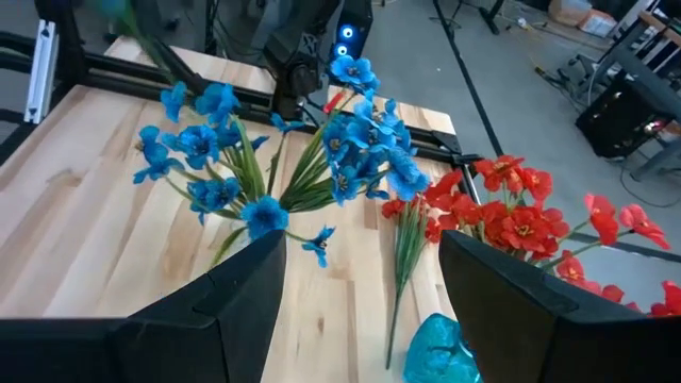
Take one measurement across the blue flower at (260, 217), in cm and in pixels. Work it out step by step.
Physical span ≈ 3.0 cm
Opposite edges: (246, 224), (282, 208)
Apparent span = √((282 - 246)² + (224 - 208)²) = 39 px
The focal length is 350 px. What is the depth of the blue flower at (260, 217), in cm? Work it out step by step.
Distance from the camera = focal length · physical span / apparent span = 350 · 3.0 / 39 = 26.9 cm
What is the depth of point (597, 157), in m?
2.749
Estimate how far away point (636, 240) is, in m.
2.187
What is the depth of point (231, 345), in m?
0.064
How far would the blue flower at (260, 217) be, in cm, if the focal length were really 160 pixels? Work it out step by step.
Distance from the camera = focal length · physical span / apparent span = 160 · 3.0 / 39 = 12.3 cm
